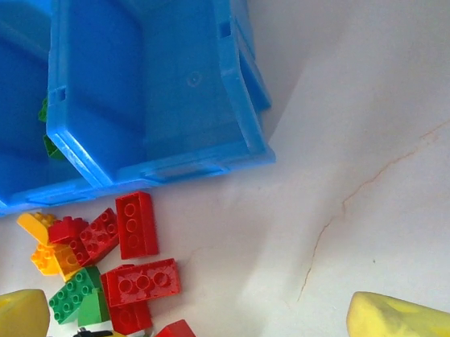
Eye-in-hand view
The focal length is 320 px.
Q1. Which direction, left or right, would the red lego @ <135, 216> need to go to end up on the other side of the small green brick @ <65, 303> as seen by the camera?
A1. left

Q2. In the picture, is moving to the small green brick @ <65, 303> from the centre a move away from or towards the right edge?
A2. away from

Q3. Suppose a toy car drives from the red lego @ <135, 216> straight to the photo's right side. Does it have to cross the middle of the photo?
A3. yes

